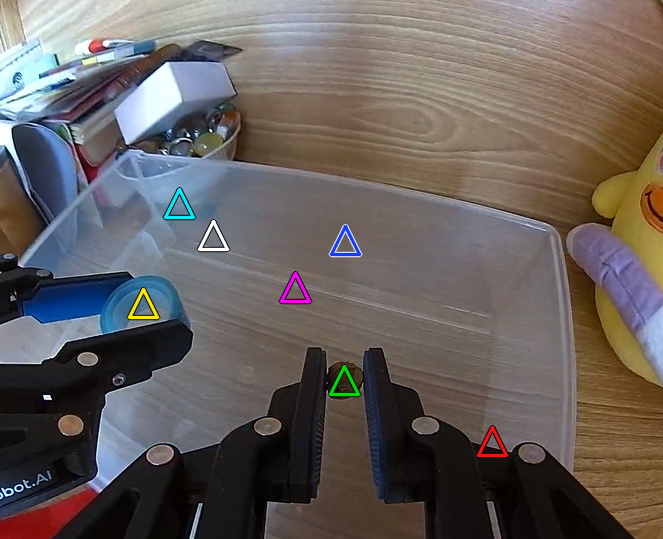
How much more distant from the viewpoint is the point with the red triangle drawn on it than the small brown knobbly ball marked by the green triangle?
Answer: 2.5 centimeters
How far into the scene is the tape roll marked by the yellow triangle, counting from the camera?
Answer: 14.0 centimeters
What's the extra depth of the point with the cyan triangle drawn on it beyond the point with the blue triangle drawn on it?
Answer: 3.0 centimeters
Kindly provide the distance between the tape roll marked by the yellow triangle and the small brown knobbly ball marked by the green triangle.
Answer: 9.6 centimeters
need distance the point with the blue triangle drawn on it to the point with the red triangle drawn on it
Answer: 13.1 centimeters
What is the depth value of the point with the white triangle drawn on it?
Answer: 22.8 centimeters
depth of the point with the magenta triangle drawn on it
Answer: 21.3 centimeters
